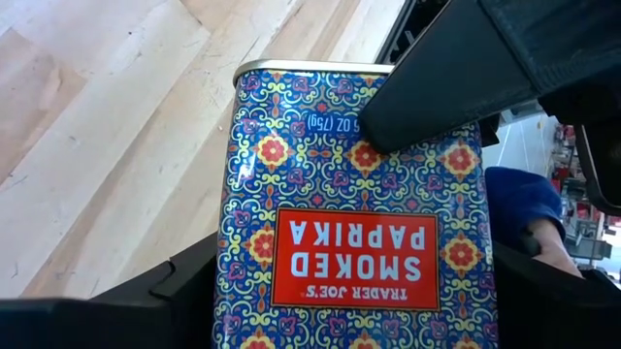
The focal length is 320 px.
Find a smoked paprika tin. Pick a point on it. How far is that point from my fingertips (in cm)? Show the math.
Where the fingertips would meet: pixel (342, 232), depth ≈ 11.0 cm
Smoked paprika tin: pixel (356, 270), depth ≈ 6.7 cm
Forward = object depth − fingertip depth = 6.7 − 11.0 = -4.3 cm
Right of the fingertips ≈ -0.1 cm
Down from the fingertips ≈ 0.1 cm
Straight-line distance = √(forward² + right² + down²) = √((-4.3)² + (-0.1)² + 0.1²) = 4.3 cm
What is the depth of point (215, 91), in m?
0.273
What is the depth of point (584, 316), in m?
0.053
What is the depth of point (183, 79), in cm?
25.2
